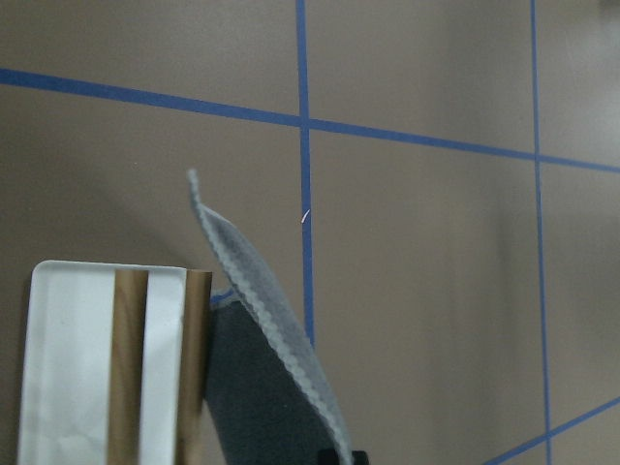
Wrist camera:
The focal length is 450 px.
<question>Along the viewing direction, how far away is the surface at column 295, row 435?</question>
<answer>The distance from the camera to the surface at column 295, row 435 is 20.3 centimeters.</answer>
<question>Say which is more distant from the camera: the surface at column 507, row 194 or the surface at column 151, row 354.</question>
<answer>Of the surface at column 507, row 194 and the surface at column 151, row 354, the one with the larger depth is the surface at column 507, row 194.</answer>
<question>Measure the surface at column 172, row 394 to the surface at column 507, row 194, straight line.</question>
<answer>Straight-line distance, the surface at column 172, row 394 to the surface at column 507, row 194: 47.9 centimeters.</answer>
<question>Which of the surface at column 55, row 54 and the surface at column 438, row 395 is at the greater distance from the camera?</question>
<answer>Comparing the surface at column 55, row 54 with the surface at column 438, row 395, the object at greater depth is the surface at column 438, row 395.</answer>
